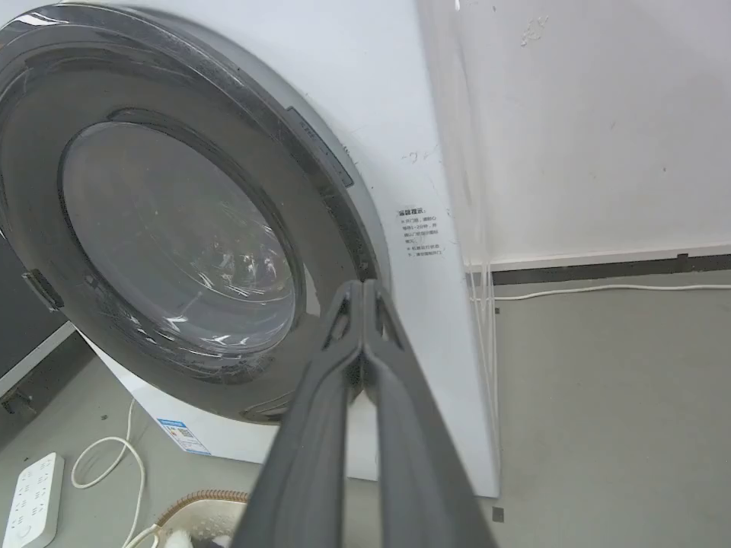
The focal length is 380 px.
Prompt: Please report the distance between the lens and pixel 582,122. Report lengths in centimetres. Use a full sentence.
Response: In camera coordinates, pixel 582,122 has a depth of 69.2 cm.

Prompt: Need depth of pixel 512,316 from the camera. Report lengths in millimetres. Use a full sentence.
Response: Seen from the camera, pixel 512,316 lies at a depth of 861 mm.

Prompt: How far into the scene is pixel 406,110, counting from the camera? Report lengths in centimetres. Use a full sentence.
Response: The camera sees pixel 406,110 at a depth of 25.7 cm.

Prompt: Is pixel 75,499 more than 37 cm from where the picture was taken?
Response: Yes.

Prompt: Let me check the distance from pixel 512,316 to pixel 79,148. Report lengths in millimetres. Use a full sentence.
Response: In the real scene, pixel 512,316 and pixel 79,148 are separated by 827 mm, point to point.

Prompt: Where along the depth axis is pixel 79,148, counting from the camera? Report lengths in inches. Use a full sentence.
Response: The range from the camera to pixel 79,148 is 14.1 in.

